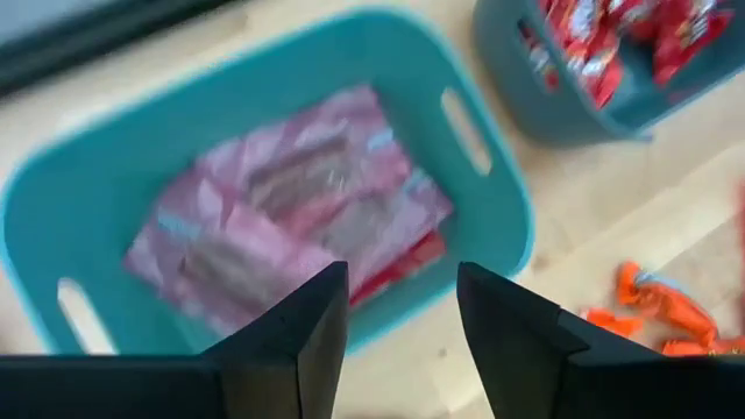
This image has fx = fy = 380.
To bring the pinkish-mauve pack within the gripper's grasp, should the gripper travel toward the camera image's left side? yes
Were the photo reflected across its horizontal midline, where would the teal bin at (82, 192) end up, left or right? left
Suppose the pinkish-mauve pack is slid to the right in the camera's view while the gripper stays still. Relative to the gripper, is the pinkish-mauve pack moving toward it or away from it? toward it
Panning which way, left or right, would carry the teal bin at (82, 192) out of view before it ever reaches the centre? right
